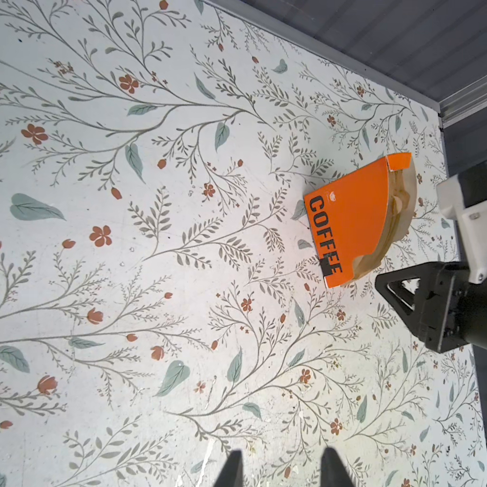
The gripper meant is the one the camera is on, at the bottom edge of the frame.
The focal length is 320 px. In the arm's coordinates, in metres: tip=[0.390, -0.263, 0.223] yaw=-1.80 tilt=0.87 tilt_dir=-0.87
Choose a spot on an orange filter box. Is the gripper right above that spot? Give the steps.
Orange filter box: at (361, 208)
Spot straight below the gripper: (128, 395)
Gap right in the picture: about 0.199 m
Gap up in the picture: about 0.172 m
Picture right, in the arm's axes = (cos(yaw), sin(yaw)) = (cos(-1.80), sin(-1.80)) = (-0.227, -0.974)
Picture up, in the arm's axes = (-sin(yaw), cos(yaw)) = (0.974, -0.227)
Move = gap right * picture right + gap up * picture up = 0.199 * (-0.227, -0.974) + 0.172 * (0.974, -0.227) = (0.122, -0.233) m
Target = tip + move = (0.390, -0.263) + (0.122, -0.233) = (0.512, -0.496) m
Length of the move = sqrt(0.122^2 + (-0.233)^2) = 0.263 m
Lined up (within 0.02 m)? 0.263 >= 0.02, so no
